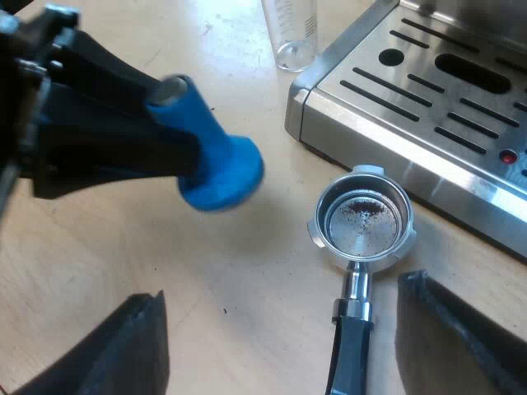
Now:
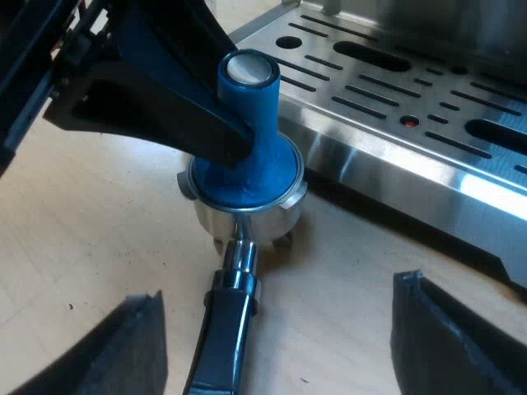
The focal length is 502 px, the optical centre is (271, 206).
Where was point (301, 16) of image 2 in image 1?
[402, 20]
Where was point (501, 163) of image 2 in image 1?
out of view
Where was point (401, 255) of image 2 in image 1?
[492, 269]
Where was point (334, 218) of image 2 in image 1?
[433, 230]
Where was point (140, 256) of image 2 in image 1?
[271, 266]
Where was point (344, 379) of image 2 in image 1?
hidden
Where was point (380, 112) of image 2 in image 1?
[480, 146]
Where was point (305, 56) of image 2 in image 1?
[407, 75]
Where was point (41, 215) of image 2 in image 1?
[188, 226]
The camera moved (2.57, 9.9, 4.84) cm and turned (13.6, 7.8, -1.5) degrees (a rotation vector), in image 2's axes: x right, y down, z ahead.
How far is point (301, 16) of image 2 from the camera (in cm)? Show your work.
In image 1: (402, 20)
Lens distortion: small
Without the rotation = (402, 20) rotated by (-13.6, -7.8, 1.5) degrees = (329, 152)
Parallax in y = 152 - 16 = 136 px
Pixels from centre = 152 - 206 = -54 px
Depth = (focal length * move down - pixels from centre * move ahead) / parallax = (502 * 9.9 - (-54) * 4.84) / 136 = (4969.8 - (-261.36)) / 136 = 5231.16 / 136 = 38.5 cm
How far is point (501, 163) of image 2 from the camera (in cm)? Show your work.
In image 1: out of view, so can't triangulate
Depth by eye ≈ 25.9 cm
